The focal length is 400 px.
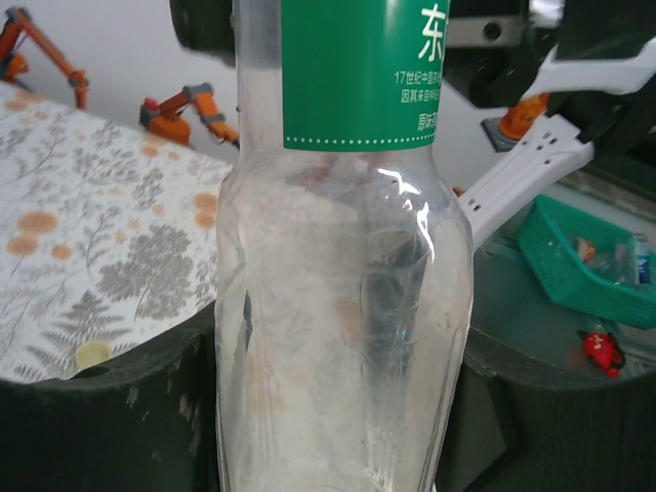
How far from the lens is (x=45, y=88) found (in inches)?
28.08

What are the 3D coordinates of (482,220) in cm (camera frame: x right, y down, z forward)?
(17.8, -2.9, 45.2)

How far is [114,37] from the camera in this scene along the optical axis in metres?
0.654

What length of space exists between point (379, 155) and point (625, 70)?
0.391 metres

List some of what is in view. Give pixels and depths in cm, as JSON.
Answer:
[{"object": "green-labelled bottle", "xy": [338, 308], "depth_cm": 7.8}]

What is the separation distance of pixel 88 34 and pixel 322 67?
0.773m

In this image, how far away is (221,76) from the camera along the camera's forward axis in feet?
2.256

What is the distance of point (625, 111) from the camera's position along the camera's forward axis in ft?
1.268

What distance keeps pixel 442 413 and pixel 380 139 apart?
60mm

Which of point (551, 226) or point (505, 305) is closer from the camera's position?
point (505, 305)

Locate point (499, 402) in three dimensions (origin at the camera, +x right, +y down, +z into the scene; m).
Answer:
(0.031, 0.028, 0.071)

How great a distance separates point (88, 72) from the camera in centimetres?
69.1

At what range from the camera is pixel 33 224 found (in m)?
0.476

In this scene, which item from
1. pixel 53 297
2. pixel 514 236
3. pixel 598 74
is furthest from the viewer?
pixel 514 236

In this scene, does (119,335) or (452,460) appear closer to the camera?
(452,460)

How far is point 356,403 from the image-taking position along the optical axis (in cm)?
8.4

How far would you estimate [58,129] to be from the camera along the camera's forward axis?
1.998 ft
